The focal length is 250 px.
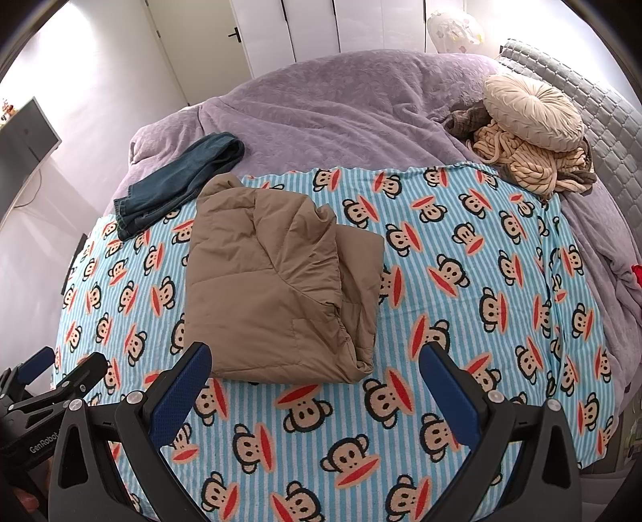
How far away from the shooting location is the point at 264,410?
0.34m

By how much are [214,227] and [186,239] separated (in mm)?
208

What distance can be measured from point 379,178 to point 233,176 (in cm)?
33.3

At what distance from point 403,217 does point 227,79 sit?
2521mm

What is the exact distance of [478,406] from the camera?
0.06m

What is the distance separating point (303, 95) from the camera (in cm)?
75.4

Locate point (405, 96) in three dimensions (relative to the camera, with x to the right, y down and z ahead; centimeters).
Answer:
(31.5, -61.3, 64.6)

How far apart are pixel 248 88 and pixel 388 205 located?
2.519 feet

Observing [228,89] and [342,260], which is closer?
[342,260]

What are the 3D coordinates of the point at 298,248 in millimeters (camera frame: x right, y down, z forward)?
(-20, -35, 328)

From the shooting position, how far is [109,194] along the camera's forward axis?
1.28 meters

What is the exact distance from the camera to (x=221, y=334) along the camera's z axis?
0.29m

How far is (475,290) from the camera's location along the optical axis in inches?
14.95

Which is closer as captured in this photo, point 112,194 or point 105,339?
point 105,339

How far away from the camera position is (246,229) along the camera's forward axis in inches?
14.22

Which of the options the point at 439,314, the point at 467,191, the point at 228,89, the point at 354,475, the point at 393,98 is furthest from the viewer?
the point at 228,89

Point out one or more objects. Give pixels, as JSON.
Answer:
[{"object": "round cushion", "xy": [533, 113]}, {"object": "chunky knit throw", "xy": [530, 165]}]

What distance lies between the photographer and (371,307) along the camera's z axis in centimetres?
32.5
